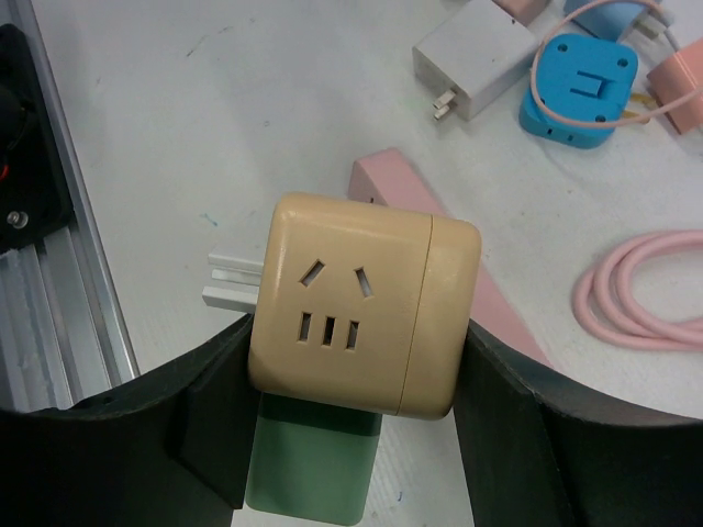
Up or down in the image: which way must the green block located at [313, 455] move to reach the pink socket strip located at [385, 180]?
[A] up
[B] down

[A] up

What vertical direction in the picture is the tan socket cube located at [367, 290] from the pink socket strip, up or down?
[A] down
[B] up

[A] down

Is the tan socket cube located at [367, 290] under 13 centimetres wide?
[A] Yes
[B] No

[A] Yes

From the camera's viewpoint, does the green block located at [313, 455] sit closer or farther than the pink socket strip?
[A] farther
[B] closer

[B] closer

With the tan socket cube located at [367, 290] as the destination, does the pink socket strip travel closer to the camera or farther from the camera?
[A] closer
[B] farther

[A] closer

